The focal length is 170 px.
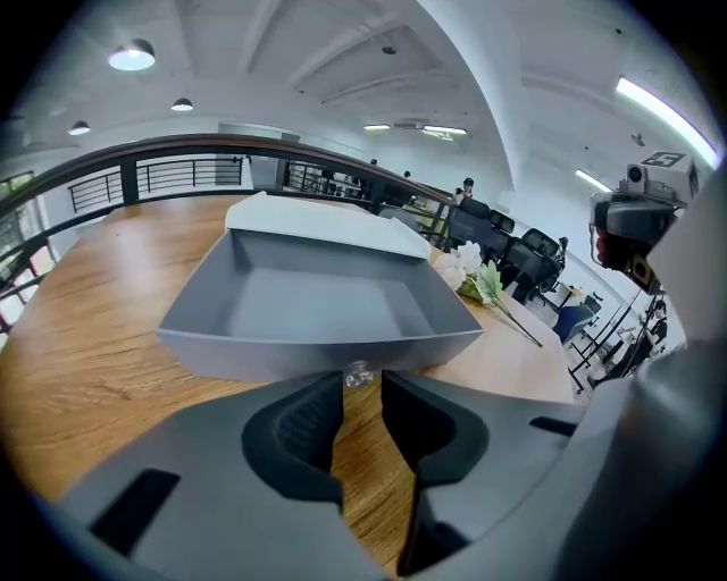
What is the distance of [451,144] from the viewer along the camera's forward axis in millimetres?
3874

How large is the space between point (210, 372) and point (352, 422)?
0.125m

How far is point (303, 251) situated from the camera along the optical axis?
0.657ft

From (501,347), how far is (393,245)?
0.236 m

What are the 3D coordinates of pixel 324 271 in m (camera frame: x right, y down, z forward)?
(-0.052, -0.023, 0.225)

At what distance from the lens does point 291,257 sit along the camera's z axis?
7.94 inches

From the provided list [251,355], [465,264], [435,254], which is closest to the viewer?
[251,355]

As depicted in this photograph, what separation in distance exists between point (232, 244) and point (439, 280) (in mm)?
236

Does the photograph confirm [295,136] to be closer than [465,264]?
No

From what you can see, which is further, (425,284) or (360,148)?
(360,148)

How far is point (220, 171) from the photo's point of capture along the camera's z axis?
11.842 ft

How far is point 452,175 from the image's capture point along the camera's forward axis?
14.033 ft

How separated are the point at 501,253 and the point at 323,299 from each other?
2.099 meters

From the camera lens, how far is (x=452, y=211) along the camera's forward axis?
5.120 ft

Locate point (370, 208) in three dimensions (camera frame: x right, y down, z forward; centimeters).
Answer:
(5.0, -56.2, 112.7)

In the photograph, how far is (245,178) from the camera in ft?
12.083

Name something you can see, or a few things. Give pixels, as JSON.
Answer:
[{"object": "small clear knob", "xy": [359, 372]}]

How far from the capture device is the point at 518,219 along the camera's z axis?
368.8 cm
